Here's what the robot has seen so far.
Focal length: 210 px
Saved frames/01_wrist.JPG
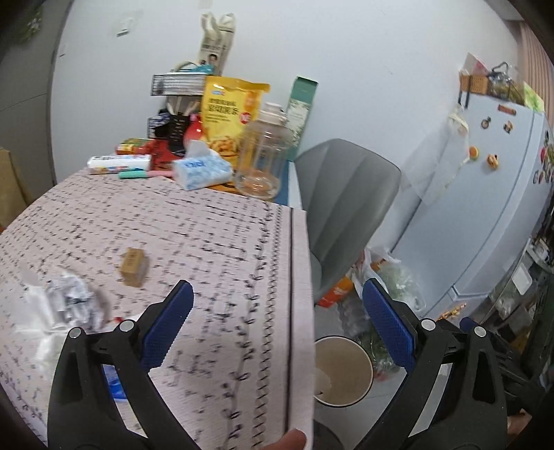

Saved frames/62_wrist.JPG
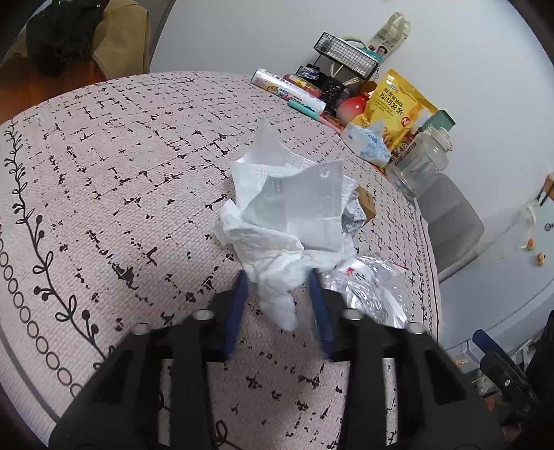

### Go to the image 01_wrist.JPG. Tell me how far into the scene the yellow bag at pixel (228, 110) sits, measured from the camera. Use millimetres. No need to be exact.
572 millimetres.

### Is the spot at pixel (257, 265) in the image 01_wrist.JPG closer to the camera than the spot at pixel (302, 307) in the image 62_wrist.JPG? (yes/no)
No.

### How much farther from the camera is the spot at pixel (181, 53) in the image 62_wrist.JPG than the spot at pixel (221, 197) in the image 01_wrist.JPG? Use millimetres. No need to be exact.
506 millimetres.

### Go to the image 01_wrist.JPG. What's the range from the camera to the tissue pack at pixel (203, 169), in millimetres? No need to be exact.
475 millimetres.

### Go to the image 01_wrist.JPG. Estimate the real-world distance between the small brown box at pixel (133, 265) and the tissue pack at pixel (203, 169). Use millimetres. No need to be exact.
306 millimetres.

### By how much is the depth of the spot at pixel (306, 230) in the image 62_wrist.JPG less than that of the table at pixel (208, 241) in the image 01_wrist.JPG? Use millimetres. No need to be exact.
226 millimetres.

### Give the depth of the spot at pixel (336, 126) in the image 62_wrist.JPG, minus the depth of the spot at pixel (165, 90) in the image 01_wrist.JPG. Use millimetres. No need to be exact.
-103 millimetres.

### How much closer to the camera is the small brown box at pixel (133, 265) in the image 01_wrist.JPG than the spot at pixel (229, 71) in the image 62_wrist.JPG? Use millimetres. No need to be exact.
739 millimetres.

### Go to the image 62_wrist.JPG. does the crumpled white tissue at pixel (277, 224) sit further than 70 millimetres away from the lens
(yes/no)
Yes.

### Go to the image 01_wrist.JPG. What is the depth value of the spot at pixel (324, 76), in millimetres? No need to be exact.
725 millimetres.

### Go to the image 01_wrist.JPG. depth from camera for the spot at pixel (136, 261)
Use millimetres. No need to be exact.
236 millimetres.

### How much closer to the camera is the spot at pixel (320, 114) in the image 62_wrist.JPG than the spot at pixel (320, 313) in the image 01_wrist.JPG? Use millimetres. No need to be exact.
641 millimetres.

